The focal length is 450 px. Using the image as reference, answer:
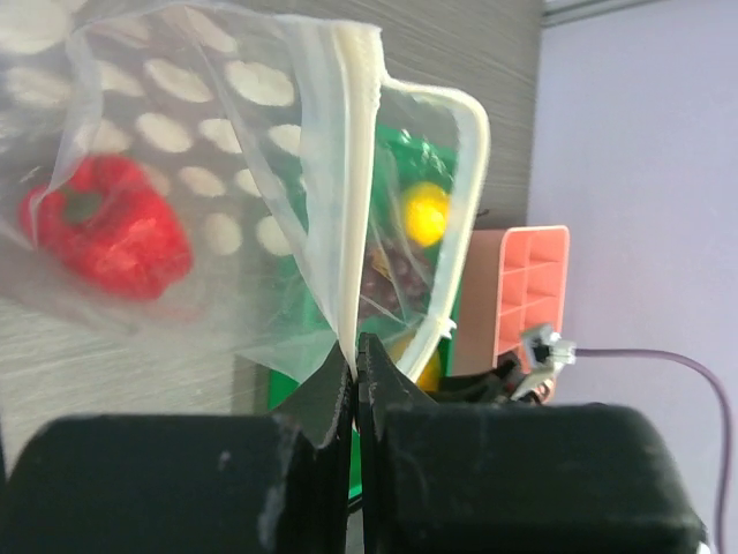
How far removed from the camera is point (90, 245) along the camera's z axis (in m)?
0.293

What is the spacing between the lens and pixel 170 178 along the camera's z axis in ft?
1.049

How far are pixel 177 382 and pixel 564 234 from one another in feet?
2.016

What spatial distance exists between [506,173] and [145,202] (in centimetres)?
58.8

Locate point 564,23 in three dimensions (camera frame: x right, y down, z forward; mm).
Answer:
(341, -449, 787)

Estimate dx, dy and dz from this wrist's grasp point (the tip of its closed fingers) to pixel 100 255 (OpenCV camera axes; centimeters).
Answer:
(-17.4, -3.4, 14.7)

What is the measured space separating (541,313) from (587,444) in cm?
78.9

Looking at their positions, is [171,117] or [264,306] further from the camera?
[264,306]

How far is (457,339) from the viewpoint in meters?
0.645

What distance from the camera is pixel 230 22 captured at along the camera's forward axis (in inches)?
12.59

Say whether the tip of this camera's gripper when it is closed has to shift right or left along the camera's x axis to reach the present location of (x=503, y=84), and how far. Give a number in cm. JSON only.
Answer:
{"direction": "right", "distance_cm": 20.9}

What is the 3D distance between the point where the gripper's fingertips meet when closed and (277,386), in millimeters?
306

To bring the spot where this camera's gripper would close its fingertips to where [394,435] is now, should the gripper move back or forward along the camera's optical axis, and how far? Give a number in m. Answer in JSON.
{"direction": "back", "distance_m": 0.113}

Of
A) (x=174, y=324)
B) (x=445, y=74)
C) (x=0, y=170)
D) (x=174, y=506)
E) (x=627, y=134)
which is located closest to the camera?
(x=174, y=506)

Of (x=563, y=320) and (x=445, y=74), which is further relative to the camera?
(x=563, y=320)

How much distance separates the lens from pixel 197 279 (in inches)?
13.88

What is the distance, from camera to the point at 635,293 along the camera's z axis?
0.748m

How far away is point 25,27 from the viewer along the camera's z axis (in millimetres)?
272

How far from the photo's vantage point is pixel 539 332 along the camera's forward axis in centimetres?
44.2

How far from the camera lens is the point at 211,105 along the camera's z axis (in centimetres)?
32.3

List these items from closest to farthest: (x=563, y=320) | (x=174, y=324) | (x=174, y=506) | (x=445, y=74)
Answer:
(x=174, y=506)
(x=174, y=324)
(x=445, y=74)
(x=563, y=320)

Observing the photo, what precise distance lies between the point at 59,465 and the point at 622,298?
0.859 meters

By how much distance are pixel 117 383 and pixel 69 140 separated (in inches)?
6.89

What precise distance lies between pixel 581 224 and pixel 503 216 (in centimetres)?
16.1

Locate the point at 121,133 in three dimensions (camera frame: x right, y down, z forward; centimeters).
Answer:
(-16.6, -9.7, 29.9)

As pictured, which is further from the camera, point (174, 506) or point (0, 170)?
point (0, 170)

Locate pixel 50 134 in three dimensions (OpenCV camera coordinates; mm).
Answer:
(-200, -91, 280)
